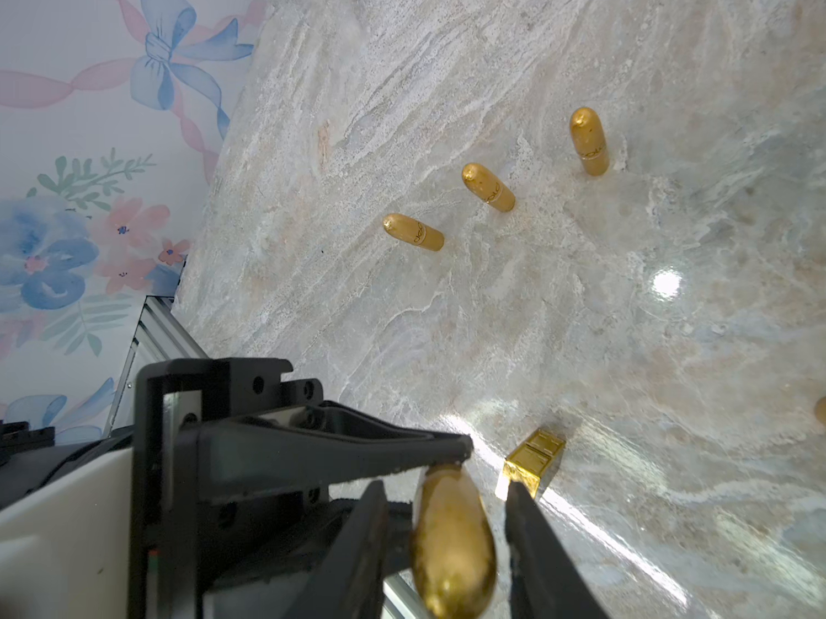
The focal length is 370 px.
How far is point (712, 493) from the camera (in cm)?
23.4
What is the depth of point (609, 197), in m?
0.276
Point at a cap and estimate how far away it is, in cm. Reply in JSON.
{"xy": [454, 582], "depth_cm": 7.6}
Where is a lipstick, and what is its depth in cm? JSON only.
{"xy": [449, 522], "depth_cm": 8.6}
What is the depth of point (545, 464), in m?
0.231
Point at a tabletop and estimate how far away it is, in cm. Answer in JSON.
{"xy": [691, 128], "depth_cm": 25.4}
